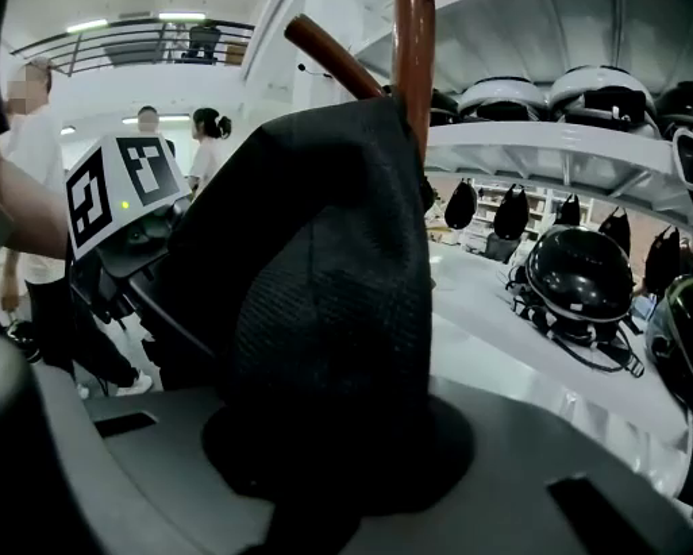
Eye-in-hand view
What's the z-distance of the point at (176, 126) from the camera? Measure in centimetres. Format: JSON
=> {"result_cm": 241.4}
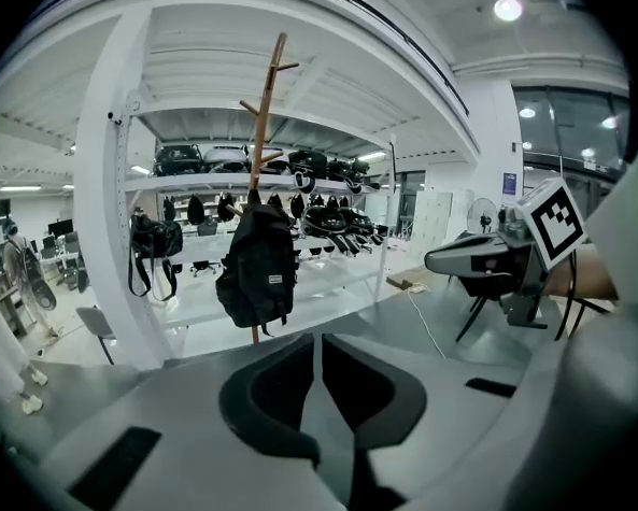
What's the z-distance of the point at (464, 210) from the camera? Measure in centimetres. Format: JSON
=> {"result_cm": 306.0}
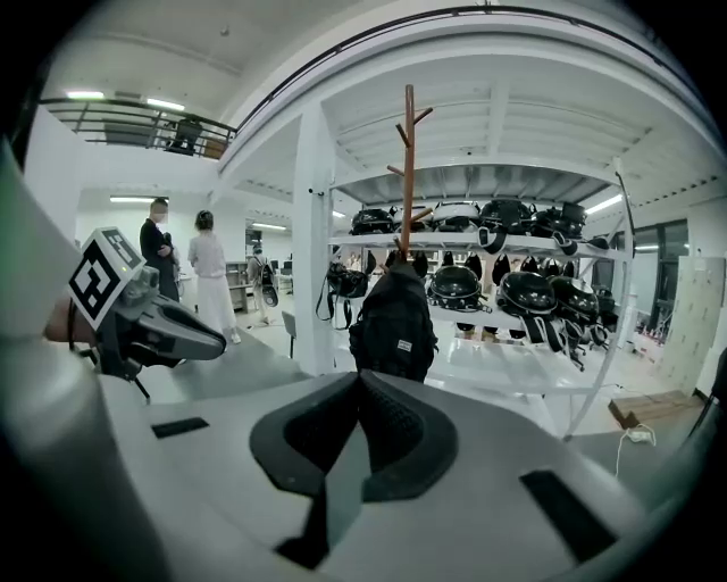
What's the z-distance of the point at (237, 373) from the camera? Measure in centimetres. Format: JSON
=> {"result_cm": 126.0}
